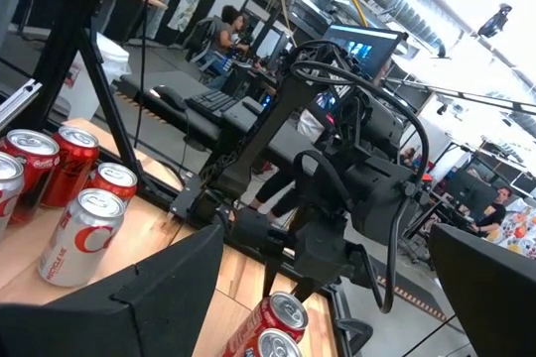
If the wrist camera were rolled a half turn about its viewing axis before the shot, which side of the slim can near [2, 168] would the red can near [113, 178] appear on, left or right?
a. right
b. left
Answer:
b. left
If a crop box centered on the cola can near [25, 144] were slid until it was centered on the red can near [113, 178], would it slide right or left?
a. left
b. right
Answer:
b. right
Which way would a fan aimed from the red-and-silver can near [90, 221] at the slim can near [2, 168] push the air, right or left as seen by the camera?
a. right
b. left
Answer:
b. left
If each object's y is its pixel distance from the top edge of the image, which is farther from zero, the cola can near [25, 144] or the red-and-silver can near [90, 221]?
a. the cola can
b. the red-and-silver can
Answer:
b. the red-and-silver can
Does dragging the red-and-silver can near [90, 221] leftward take it away from the middle of the image?
a. no
b. yes
Answer:
b. yes
Which of the red-and-silver can near [90, 221] or the cola can near [25, 144] would a wiper moving upward from the image's bottom border reach sooner?
a. the red-and-silver can
b. the cola can
Answer:
a. the red-and-silver can
